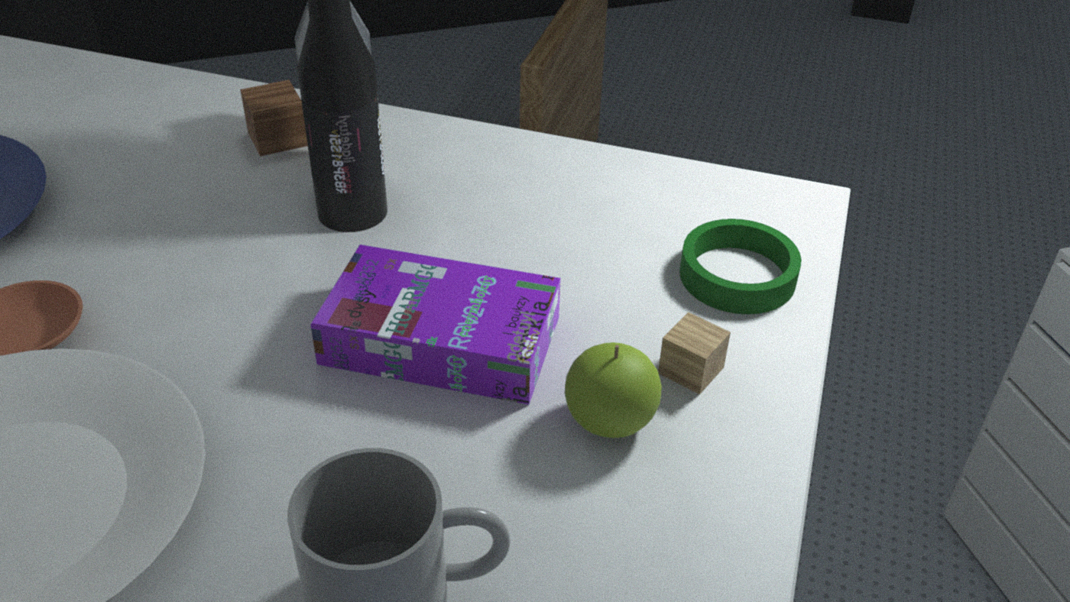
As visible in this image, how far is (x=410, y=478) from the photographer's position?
0.583m

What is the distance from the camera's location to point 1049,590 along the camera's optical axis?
5.156ft

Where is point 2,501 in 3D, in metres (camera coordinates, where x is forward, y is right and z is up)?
(0.647, -0.332, -0.125)

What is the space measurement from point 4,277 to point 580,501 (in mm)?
496

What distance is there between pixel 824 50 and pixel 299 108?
2525mm

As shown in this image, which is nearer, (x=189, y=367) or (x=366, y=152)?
(x=189, y=367)

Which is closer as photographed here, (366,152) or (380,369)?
(380,369)

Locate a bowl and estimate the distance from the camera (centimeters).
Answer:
[37, 315], 78.0 centimeters

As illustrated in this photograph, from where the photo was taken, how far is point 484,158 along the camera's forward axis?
966mm

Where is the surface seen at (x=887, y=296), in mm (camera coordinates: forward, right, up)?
(2264, 769, 11)

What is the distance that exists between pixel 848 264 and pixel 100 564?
2003 mm

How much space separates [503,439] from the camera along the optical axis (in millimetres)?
700

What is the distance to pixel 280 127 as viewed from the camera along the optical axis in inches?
37.45

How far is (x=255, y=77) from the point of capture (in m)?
2.950

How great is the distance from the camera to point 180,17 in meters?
2.930

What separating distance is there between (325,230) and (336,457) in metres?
0.342

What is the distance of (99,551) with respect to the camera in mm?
618

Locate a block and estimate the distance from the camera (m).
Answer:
(693, 352), 0.718 m
